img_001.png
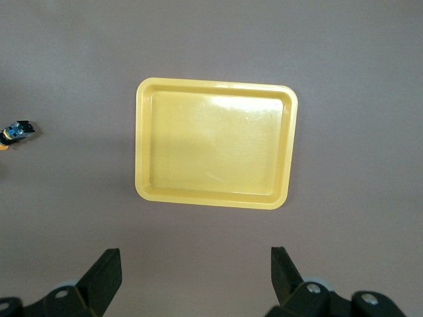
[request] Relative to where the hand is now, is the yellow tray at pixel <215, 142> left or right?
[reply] Right
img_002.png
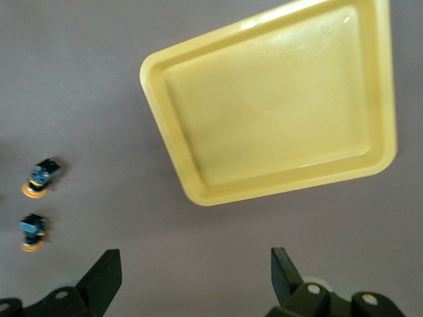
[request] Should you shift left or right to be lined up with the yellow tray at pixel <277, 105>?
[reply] Right
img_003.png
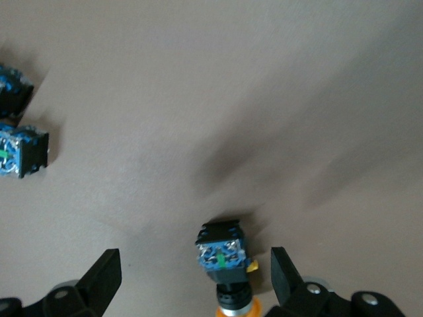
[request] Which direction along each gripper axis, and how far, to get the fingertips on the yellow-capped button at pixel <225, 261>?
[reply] Right by 0.020 m, down by 0.020 m and forward by 0.025 m
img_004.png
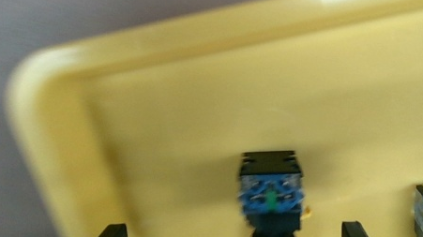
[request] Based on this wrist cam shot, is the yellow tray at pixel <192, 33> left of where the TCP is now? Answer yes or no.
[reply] Yes
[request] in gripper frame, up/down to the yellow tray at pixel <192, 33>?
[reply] Up by 0.089 m
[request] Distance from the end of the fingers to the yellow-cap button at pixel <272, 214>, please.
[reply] 0.043 m
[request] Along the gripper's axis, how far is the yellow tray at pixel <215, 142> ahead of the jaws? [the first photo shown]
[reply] 0.411 m
